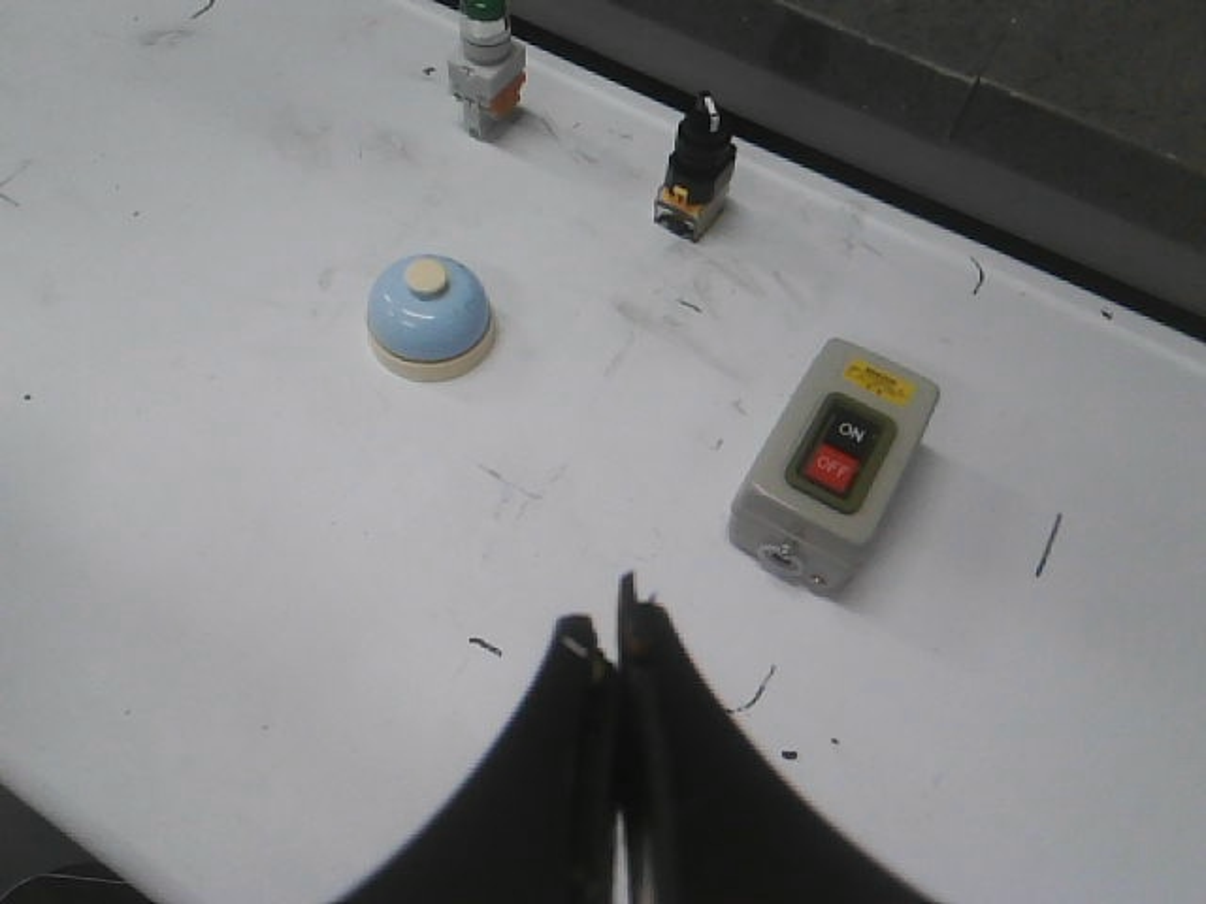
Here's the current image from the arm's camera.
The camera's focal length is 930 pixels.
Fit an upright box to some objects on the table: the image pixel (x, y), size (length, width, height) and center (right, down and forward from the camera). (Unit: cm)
- gray on-off switch box: [813, 501], [9.7, 5.5, 5.4], [9.9, 0.8, 41.2] cm
- blue round button: [428, 317], [5.7, 4.3, 4.3], [-8.2, -6.2, 44.3] cm

